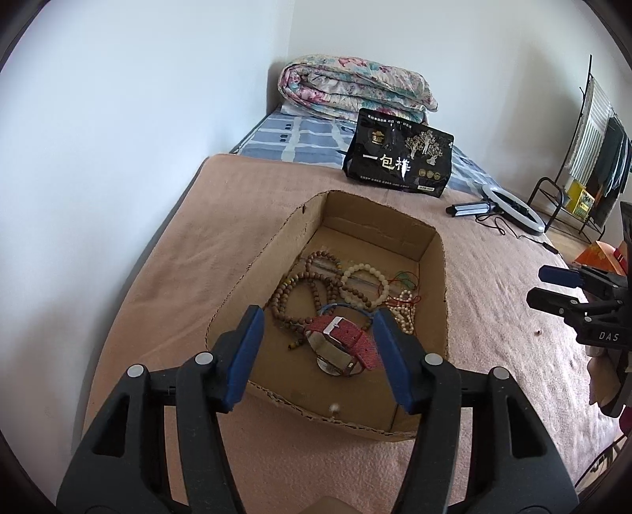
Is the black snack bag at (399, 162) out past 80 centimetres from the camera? No.
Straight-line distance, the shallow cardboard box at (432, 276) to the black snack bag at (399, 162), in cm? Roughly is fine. 29 centimetres.
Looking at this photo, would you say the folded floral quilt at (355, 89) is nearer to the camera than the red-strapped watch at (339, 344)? No.
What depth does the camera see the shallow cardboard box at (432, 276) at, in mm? 258 millimetres.
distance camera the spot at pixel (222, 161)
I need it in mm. 451 millimetres.
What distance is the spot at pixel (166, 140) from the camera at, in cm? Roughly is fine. 29 centimetres.
